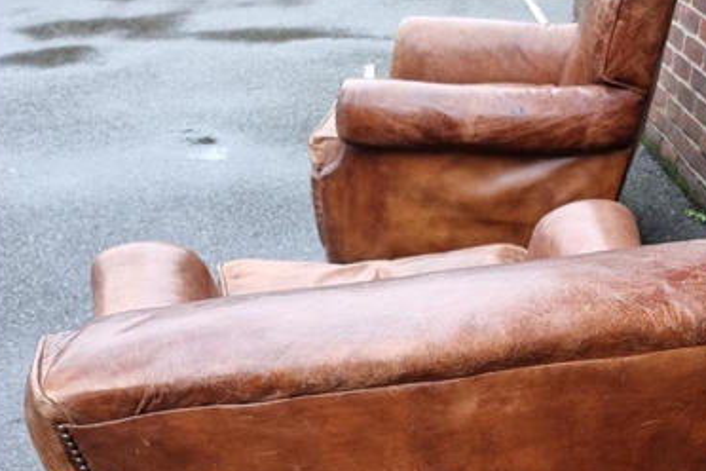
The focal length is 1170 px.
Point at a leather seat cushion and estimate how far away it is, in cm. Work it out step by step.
Pixel: (352, 272)
Endpoints: (222, 280), (522, 253)
Size in the image = sqrt((522 - 222)**2 + (280 - 253)**2) = 301 px
True size ~ 48.8 cm
Distance = focal length * true size / size in the image = 1170 * 48.8 / 301 = 189.7 cm
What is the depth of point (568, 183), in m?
2.186
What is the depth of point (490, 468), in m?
1.105
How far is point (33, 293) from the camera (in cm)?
263.3
